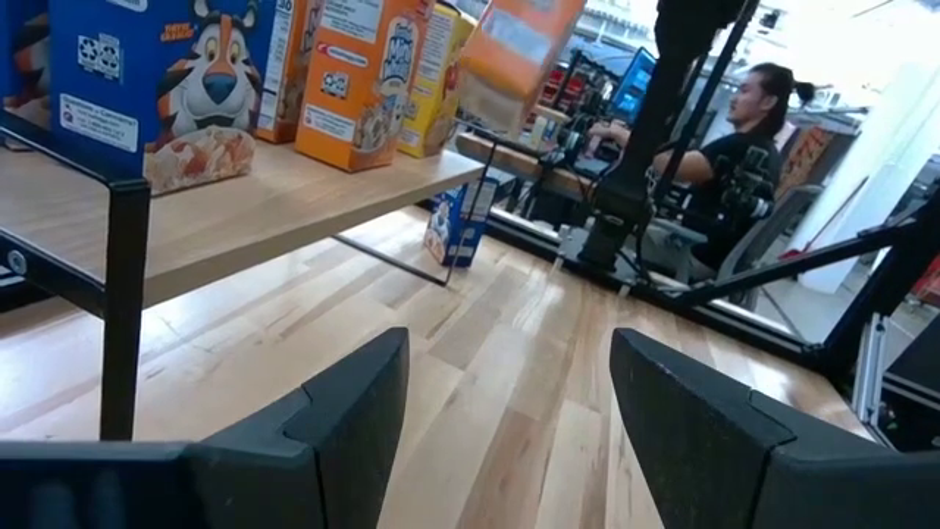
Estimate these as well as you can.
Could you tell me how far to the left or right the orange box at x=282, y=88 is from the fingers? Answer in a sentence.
Seen from the wrist camera, the orange box at x=282, y=88 is offset from the fingertips by 0.132 m to the left.
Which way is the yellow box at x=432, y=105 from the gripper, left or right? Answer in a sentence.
Compared with the jaws, the yellow box at x=432, y=105 is off to the left.
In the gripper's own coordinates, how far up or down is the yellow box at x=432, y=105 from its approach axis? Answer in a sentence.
The up/down offset of the yellow box at x=432, y=105 from the tool axis, in the end effector's frame, is 0.048 m up.
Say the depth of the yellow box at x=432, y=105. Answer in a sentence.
The yellow box at x=432, y=105 appears at a camera distance of 0.401 m.
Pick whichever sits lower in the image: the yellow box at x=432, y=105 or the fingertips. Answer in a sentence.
The fingertips are lower in the image.
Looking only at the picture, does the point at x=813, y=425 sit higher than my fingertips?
No.
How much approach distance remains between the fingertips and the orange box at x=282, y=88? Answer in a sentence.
The gripper's remaining advance to be level with the orange box at x=282, y=88 is 0.225 m.
